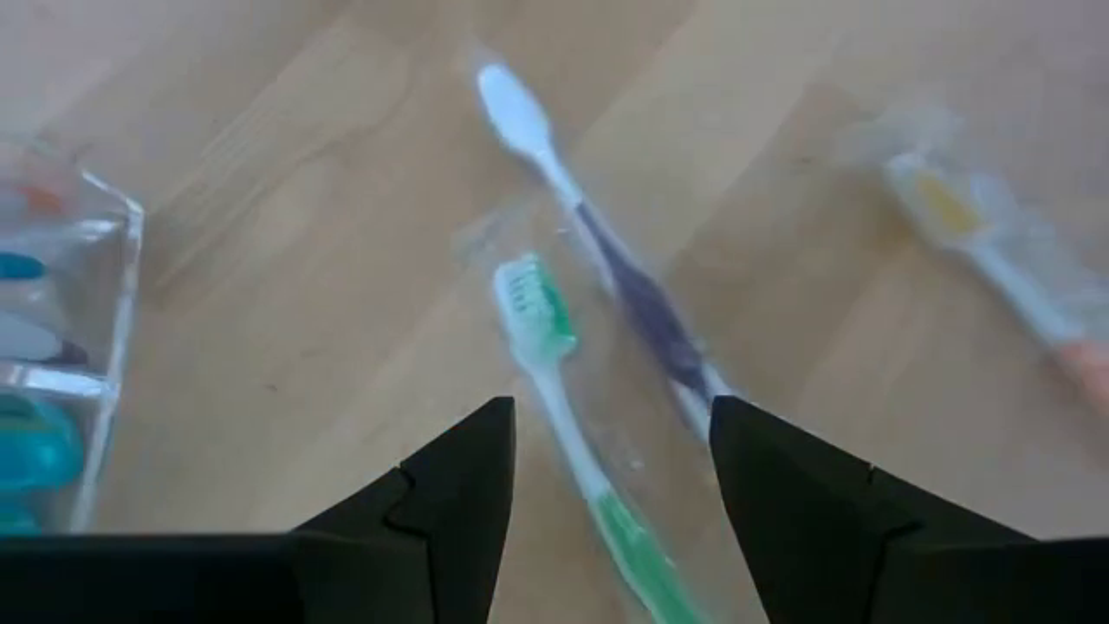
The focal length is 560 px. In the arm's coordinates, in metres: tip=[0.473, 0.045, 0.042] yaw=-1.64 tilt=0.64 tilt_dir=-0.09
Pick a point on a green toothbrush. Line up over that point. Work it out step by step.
Green toothbrush: at (555, 403)
Going straight down, the gripper lands at: (596, 434)
Gap right in the picture ≈ -0.011 m
Gap up in the picture ≈ 0.008 m
Picture right, in the arm's axes = (cos(yaw), sin(yaw)) = (cos(-1.64), sin(-1.64)) = (-0.069, -0.998)
Picture up, in the arm's axes = (-sin(yaw), cos(yaw)) = (0.998, -0.069)
Move = gap right · picture right + gap up · picture up = -0.011 · (-0.069, -0.998) + 0.008 · (0.998, -0.069) = (0.009, 0.010) m
New position = tip + move = (0.473, 0.045) + (0.009, 0.010) = (0.482, 0.055) m
Distance to move = √(0.009² + 0.010²) = 0.013 m
Lined up to begin with (within 0.02 m)? 0.013 < 0.02, so yes
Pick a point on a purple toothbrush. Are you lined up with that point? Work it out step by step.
Purple toothbrush: at (598, 260)
Going straight down, the gripper lands at: (596, 434)
Gap right in the picture ≈ 0.001 m
Gap up in the picture ≈ 0.044 m
Picture right, in the arm's axes = (cos(yaw), sin(yaw)) = (cos(-1.64), sin(-1.64)) = (-0.069, -0.998)
Picture up, in the arm's axes = (-sin(yaw), cos(yaw)) = (0.998, -0.069)
Move = gap right · picture right + gap up · picture up = 0.001 · (-0.069, -0.998) + 0.044 · (0.998, -0.069) = (0.044, -0.004) m
New position = tip + move = (0.473, 0.045) + (0.044, -0.004) = (0.517, 0.041) m
Distance to move = √(0.044² + (-0.004)²) = 0.044 m
Lined up (within 0.02 m)? 0.044 ≥ 0.02, so no
